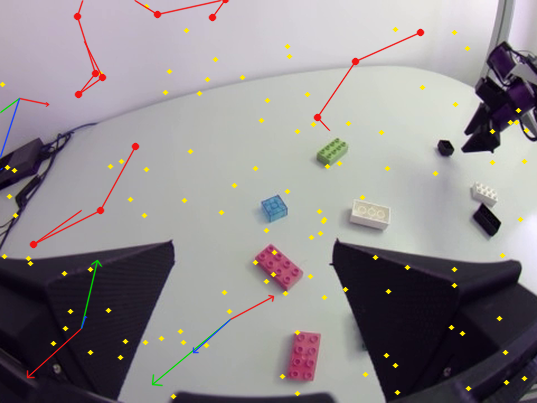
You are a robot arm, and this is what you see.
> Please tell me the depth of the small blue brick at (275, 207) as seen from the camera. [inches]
15.4 in or so.
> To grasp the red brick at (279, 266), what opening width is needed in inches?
It's about 1.4 in across.
